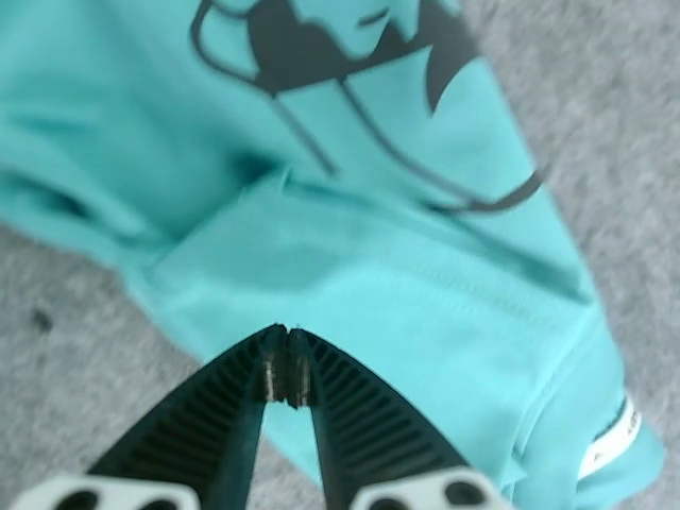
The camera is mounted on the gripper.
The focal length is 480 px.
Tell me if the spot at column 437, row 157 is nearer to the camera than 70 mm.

No

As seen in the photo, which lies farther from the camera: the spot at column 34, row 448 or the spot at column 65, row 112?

The spot at column 34, row 448

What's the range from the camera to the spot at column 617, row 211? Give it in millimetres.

Approximately 172 mm

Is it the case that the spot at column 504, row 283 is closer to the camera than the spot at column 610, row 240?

Yes

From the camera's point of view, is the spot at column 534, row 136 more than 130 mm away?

Yes

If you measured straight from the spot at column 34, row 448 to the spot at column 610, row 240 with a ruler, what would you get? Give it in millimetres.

Approximately 207 mm

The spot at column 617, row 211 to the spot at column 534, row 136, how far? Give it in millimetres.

Approximately 43 mm

